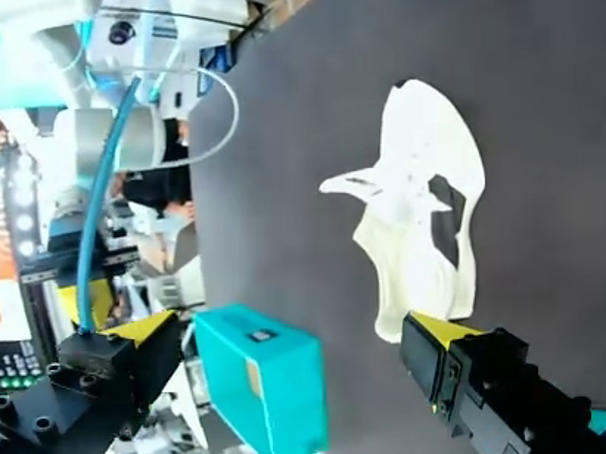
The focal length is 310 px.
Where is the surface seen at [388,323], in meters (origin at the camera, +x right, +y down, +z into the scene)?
(0.089, 0.102, 0.307)

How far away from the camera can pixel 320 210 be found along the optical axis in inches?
21.07

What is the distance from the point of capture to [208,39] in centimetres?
189.6

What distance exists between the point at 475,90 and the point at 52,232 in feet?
1.597

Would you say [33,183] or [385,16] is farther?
[33,183]

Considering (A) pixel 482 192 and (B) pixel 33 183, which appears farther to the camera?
(B) pixel 33 183

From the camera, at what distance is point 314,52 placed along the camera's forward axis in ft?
1.603

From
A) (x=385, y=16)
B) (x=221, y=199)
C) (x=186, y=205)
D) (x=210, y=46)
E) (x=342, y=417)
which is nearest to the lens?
(x=385, y=16)

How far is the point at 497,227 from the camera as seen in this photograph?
29.9 centimetres

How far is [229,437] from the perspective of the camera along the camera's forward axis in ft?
5.840

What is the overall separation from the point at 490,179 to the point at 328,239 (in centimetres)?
29.2

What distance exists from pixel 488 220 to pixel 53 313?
6575mm

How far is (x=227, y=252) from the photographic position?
87.4 centimetres

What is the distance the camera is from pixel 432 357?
0.083 meters

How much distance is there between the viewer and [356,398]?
1.673 feet

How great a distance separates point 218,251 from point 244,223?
209mm

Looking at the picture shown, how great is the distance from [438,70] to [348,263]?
317 mm

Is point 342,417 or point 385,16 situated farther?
point 342,417

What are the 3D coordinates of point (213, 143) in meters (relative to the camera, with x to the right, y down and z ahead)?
(-0.268, -0.245, 0.877)

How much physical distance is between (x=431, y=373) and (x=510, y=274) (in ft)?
0.920

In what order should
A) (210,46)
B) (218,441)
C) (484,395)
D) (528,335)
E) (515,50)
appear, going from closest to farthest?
(484,395), (515,50), (528,335), (218,441), (210,46)

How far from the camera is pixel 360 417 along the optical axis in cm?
50.5

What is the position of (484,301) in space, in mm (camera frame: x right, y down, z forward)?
(214, 92, 318)
